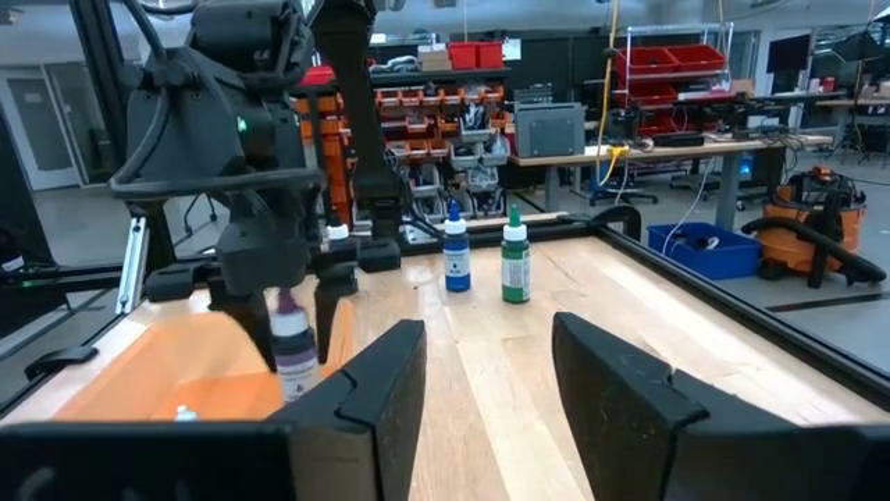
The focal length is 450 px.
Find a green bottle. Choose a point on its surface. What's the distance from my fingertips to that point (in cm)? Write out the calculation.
Where the fingertips would meet: at (492, 329), depth: about 10.9 cm
Green bottle: at (515, 244), depth: about 52.6 cm
Forward = object depth - fingertip depth = 52.6 - 10.9 = 41.7 cm
Right of the fingertips: about 6.7 cm
Down from the fingertips: about -2.9 cm
Distance = sqrt(forward^2 + right^2 + down^2) = sqrt(41.7^2 + 6.7^2 + (-2.9)^2) = 42.3 cm
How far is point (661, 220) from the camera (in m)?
3.331
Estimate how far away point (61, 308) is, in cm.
266.5
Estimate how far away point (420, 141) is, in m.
2.227
